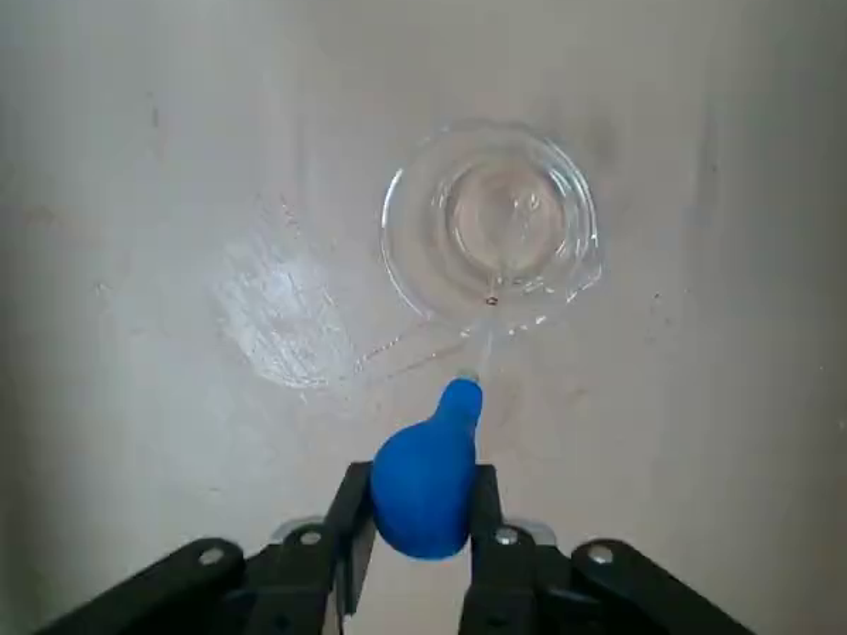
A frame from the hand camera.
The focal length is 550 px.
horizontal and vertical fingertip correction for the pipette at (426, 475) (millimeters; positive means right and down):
(2, -13)
